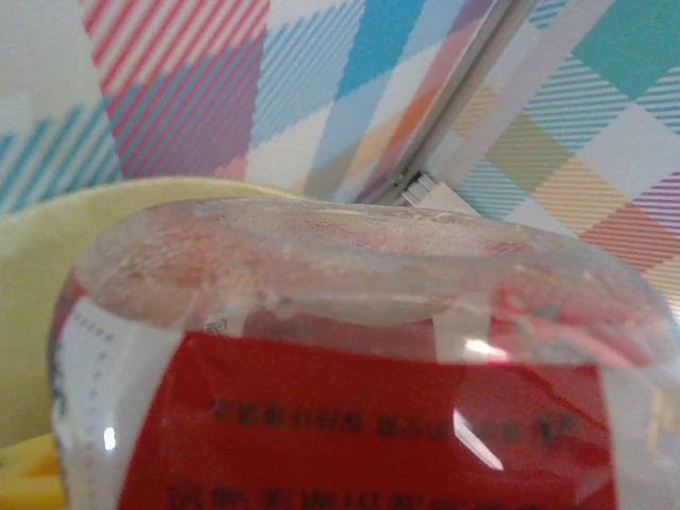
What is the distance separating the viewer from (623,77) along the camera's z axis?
443 mm

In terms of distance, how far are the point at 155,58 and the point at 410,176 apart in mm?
557

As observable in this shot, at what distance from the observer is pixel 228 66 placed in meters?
0.202

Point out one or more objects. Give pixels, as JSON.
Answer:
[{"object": "red-label bottle", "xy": [360, 425]}]

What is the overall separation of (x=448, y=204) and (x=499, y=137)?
0.126m

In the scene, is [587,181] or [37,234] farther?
[587,181]

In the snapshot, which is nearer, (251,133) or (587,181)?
(251,133)

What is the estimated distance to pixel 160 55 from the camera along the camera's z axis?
167 mm

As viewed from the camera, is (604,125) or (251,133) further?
(604,125)

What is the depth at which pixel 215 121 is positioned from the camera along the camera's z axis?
0.227m

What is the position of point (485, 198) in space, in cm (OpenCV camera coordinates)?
(23.5, -9.0, 64.7)

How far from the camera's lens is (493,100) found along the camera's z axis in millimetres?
551

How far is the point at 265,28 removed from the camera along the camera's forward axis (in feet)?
0.662

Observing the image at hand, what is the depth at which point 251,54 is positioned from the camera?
209mm

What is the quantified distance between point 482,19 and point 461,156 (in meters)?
0.205

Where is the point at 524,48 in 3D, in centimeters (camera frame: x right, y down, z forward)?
(22.6, -24.7, 49.0)

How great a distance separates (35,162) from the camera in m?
0.159

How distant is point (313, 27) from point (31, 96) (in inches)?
5.89
